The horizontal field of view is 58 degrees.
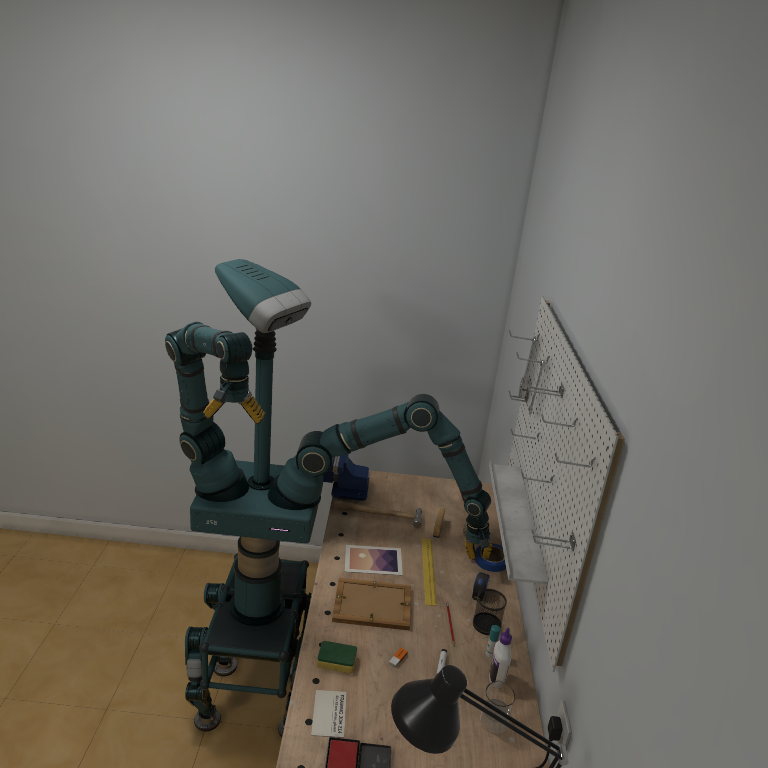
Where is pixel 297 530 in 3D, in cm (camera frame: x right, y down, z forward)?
(-26.9, 45.6, 214.9)

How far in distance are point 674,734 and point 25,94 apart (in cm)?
290.6

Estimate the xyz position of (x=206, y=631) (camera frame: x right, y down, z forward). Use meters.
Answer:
(-0.626, 0.873, 2.434)

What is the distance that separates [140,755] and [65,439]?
1.478m

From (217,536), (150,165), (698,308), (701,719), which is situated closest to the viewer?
(701,719)

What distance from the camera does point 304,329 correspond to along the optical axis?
2.972 m

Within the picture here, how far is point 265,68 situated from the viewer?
2.550 m

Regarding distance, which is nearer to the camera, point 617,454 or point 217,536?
point 617,454

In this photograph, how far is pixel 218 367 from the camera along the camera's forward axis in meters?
3.067

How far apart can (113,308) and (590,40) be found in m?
2.127

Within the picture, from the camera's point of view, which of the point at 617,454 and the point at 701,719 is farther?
the point at 617,454

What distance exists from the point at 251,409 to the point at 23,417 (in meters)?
2.026

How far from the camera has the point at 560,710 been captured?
153.1cm

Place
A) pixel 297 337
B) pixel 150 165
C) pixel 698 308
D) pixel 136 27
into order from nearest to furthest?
pixel 698 308, pixel 136 27, pixel 150 165, pixel 297 337

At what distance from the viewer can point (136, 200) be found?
2776mm

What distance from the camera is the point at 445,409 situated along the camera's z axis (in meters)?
3.098

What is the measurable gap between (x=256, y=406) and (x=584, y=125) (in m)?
1.192

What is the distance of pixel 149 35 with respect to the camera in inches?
99.35

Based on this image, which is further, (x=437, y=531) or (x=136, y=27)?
(x=136, y=27)

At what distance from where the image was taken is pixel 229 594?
2.537 metres

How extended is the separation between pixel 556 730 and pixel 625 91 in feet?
4.702

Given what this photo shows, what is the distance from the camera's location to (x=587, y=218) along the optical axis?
1791 mm

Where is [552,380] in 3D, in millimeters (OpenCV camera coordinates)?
(459, -10, 1880)
